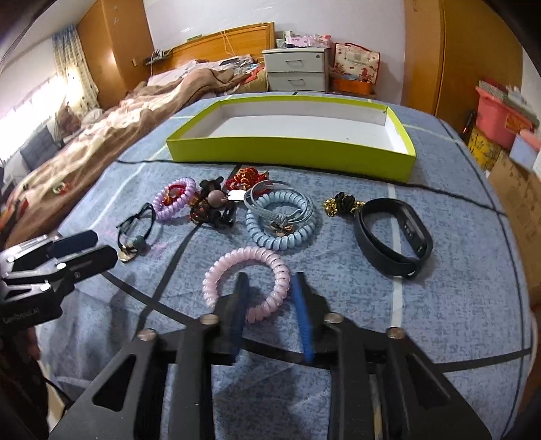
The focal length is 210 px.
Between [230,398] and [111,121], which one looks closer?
[230,398]

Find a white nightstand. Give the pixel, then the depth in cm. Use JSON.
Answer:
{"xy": [296, 69], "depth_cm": 102.7}

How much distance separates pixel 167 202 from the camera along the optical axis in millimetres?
180

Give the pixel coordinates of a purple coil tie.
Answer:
(176,198)

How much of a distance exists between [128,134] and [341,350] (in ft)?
2.693

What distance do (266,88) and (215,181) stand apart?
52.74 inches

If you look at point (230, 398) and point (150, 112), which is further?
point (150, 112)

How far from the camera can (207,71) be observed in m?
0.893

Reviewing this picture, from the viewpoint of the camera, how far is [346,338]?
6.4 cm

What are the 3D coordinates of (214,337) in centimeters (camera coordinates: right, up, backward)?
(-2.1, -4.2, -7.0)

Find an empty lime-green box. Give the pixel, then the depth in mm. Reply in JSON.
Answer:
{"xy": [287, 149], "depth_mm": 184}

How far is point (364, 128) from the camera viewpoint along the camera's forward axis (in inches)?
9.61

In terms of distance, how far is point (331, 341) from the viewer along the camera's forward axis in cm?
6.8

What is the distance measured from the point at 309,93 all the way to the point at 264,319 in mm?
420

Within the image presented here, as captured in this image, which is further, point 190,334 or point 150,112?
point 150,112

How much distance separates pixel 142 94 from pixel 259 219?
189.8 cm

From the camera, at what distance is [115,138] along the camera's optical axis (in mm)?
548

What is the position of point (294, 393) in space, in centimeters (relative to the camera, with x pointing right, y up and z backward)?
(1.3, -8.6, -8.2)

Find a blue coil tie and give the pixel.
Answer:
(280,220)

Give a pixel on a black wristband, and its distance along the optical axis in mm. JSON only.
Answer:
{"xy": [392, 232], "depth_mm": 139}

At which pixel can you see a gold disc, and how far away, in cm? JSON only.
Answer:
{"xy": [126, 256], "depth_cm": 15.1}

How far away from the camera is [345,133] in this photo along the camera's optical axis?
23.6 centimetres

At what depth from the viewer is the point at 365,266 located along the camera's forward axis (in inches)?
4.94
